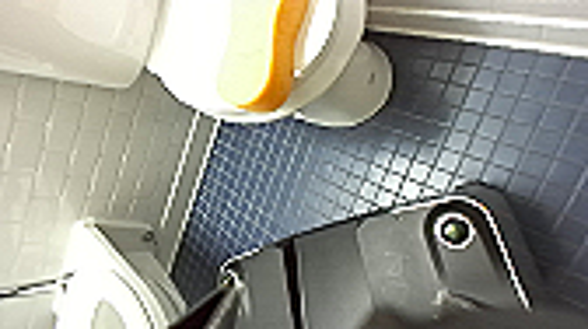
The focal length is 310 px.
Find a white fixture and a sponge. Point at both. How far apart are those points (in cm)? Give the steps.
White fixture: pixel (89, 40), depth: about 70.5 cm
Sponge: pixel (257, 75), depth: about 46.1 cm
Offset in the image plane: about 44.1 cm
Depth offset = 70.5 - 46.1 = 24.4 cm
Total distance = sqrt(offset in the image plane^2 + depth offset^2) = sqrt(44.1^2 + 24.4^2) = 50.4 cm
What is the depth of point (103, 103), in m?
0.963
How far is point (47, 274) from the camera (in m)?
1.021
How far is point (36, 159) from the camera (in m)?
0.881
